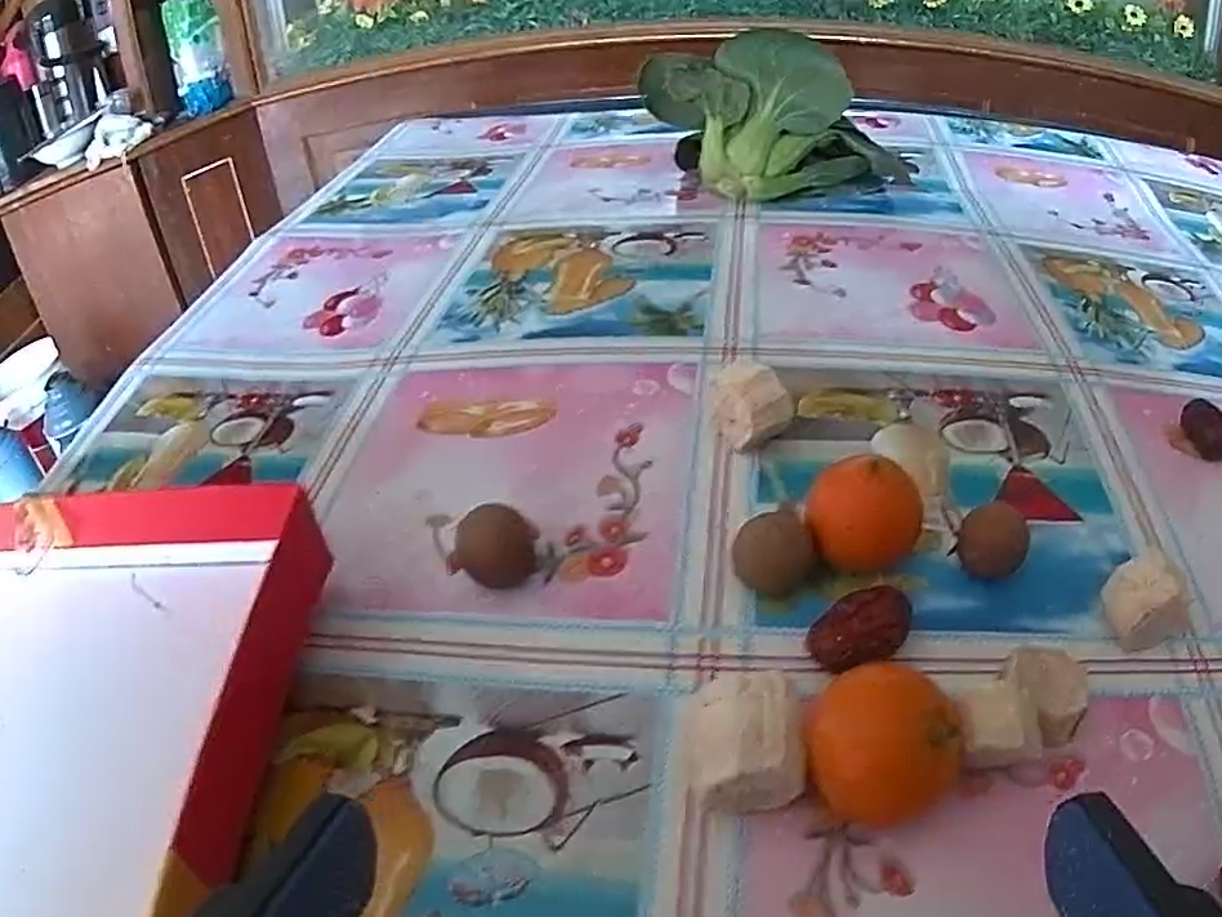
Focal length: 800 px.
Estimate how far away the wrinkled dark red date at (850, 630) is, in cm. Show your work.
True size ~ 2.9 cm
Endpoints: (805, 643), (912, 614)
Apparent size = sqrt((912 - 805)**2 + (643 - 614)**2) = 111 px
Distance = focal length * true size / apparent size = 800 * 2.9 / 111 = 20.9 cm
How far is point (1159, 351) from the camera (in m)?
0.313
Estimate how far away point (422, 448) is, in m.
0.269
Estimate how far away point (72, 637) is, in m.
0.192
